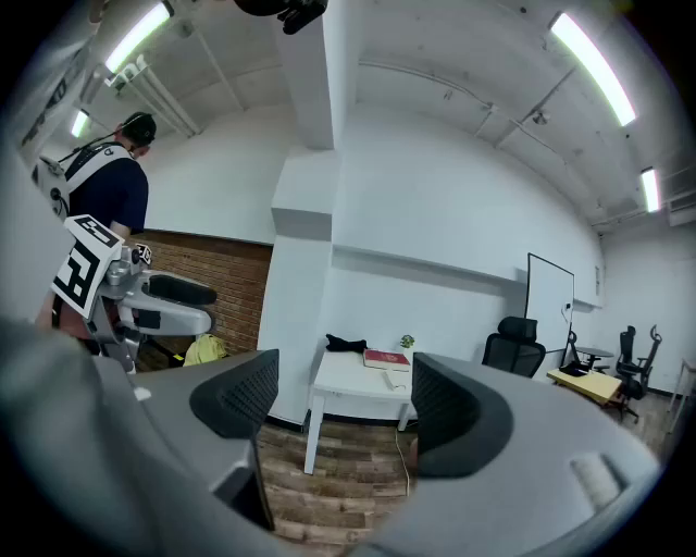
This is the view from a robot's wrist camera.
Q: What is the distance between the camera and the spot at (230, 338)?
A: ~120.8 cm.
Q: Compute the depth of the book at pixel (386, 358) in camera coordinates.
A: ~91.2 cm.
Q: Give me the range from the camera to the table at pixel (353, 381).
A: ~68.0 cm.
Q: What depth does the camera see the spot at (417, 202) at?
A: ~111.2 cm.
